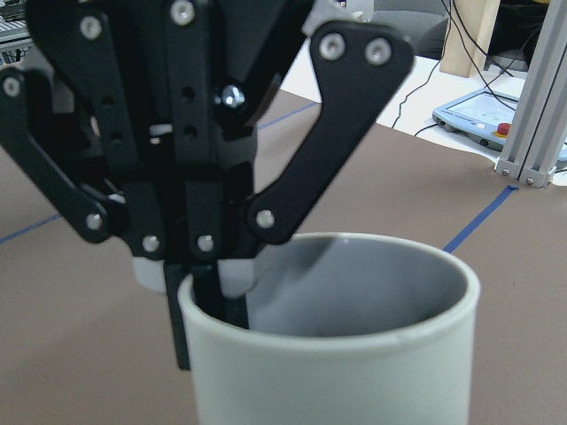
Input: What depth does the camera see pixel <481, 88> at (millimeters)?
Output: 1029mm
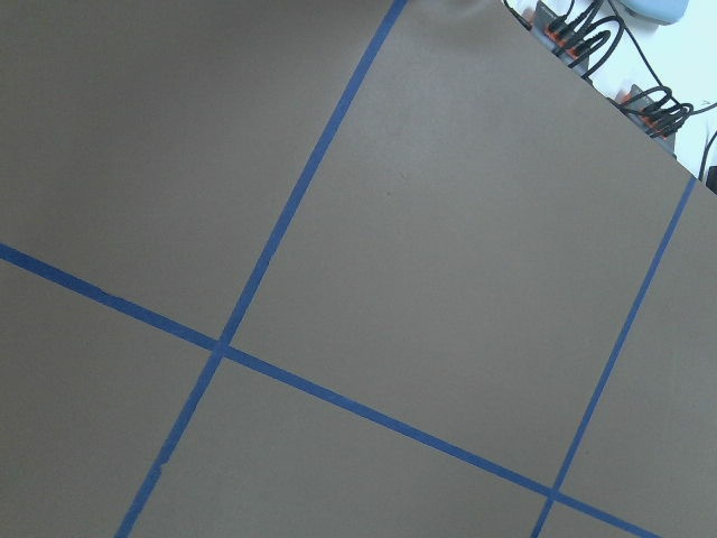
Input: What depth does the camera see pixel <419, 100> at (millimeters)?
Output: 476mm
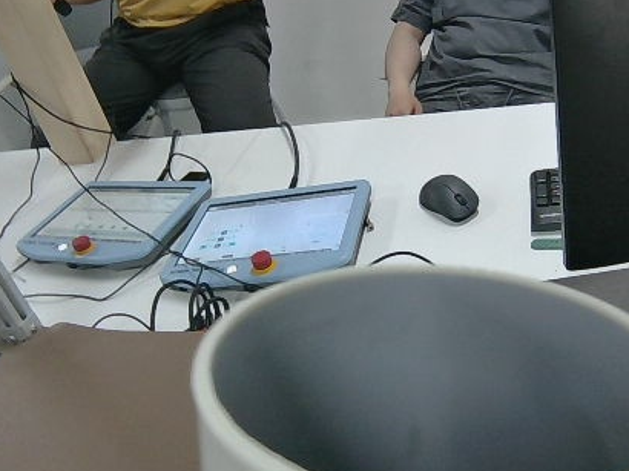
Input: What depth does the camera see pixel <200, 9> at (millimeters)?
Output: 1810mm
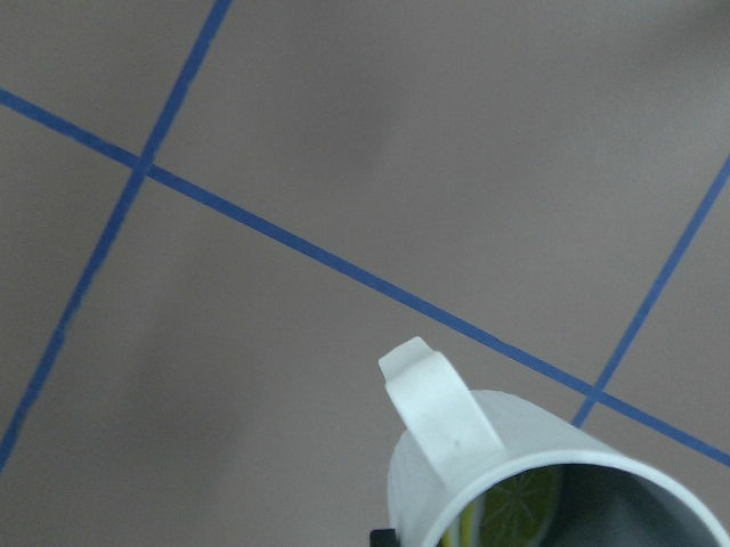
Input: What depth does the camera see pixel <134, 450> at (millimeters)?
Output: 410mm
